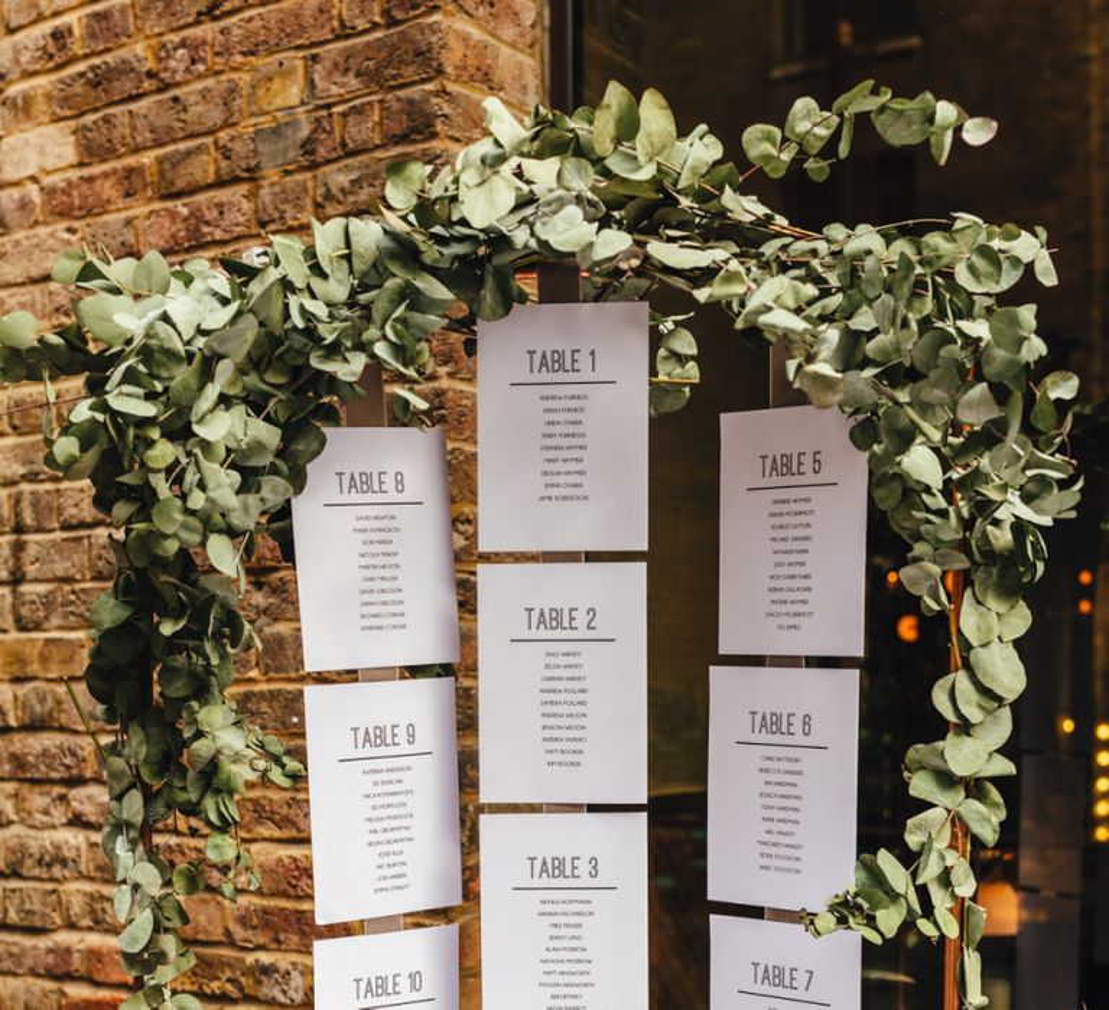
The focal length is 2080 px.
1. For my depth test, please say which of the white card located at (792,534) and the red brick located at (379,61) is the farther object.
That's the red brick.
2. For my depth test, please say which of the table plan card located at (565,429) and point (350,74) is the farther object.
That's point (350,74).
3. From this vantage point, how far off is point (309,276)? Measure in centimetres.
222.5 cm.
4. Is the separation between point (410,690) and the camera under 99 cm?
No
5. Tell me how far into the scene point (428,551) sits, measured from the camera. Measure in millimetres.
Roughly 2344 mm.
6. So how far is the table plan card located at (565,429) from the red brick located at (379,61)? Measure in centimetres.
I'd say 105.2 cm.
